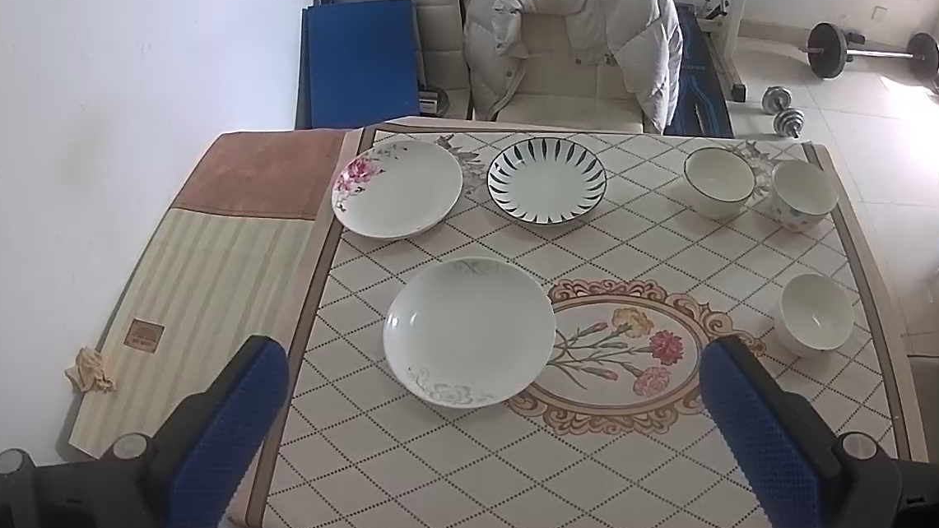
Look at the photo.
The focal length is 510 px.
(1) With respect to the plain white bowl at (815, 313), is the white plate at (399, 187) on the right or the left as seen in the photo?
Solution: left
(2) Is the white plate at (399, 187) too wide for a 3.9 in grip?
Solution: yes
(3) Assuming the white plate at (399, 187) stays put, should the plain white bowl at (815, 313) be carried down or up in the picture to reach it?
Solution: up
